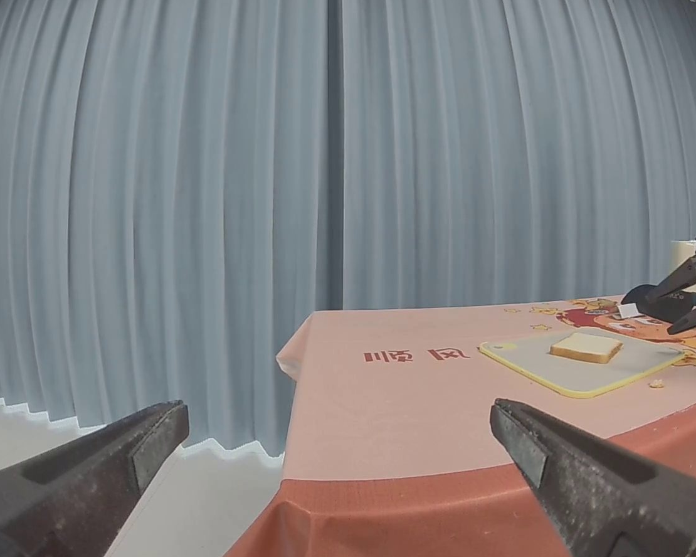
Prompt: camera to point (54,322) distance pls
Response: around 114.0 cm

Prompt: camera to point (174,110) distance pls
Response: around 109.9 cm

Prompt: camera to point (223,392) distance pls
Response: around 123.2 cm

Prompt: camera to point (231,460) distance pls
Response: around 125.5 cm

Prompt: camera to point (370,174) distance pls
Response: around 121.9 cm

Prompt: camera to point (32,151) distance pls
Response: around 103.3 cm

